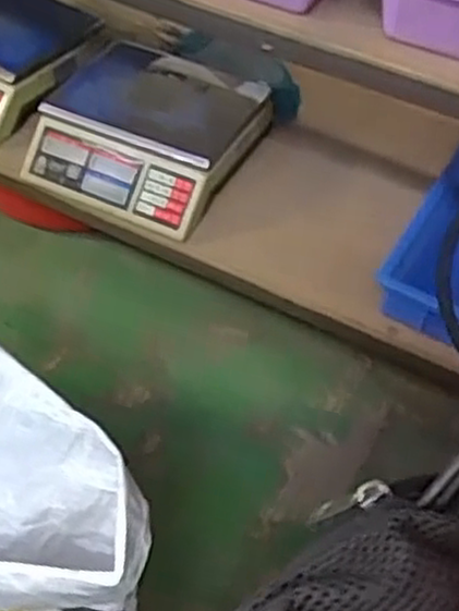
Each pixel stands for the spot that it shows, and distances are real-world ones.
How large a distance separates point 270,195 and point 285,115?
0.18 meters

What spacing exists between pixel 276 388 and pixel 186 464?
0.20 m

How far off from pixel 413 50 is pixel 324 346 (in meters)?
0.60

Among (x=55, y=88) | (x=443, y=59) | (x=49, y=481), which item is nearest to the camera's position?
(x=49, y=481)

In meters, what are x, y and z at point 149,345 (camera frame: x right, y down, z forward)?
(-0.130, 0.066, 1.293)

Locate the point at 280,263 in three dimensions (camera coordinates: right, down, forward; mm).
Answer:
(72, -60, 1132)

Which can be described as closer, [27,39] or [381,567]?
[381,567]

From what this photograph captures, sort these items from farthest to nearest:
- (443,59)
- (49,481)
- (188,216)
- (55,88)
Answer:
(55,88) > (188,216) > (443,59) > (49,481)

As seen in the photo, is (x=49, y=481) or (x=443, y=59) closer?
(x=49, y=481)

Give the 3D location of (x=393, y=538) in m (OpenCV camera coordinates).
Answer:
(0.056, 0.080, 0.272)

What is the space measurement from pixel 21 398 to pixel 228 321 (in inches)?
31.87

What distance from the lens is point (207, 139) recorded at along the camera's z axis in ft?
3.71

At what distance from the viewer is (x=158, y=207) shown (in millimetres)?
1151

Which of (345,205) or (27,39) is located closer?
(345,205)

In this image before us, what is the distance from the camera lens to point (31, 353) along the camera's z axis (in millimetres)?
1236

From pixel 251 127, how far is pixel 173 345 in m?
0.37

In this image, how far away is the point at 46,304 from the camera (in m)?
1.29

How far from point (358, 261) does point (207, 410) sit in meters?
0.32

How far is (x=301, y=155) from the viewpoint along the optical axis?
1.30 meters

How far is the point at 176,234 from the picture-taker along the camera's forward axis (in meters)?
1.15

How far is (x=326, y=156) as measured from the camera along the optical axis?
1326mm

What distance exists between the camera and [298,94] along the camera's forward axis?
4.242 ft

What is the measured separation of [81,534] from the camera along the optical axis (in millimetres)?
576
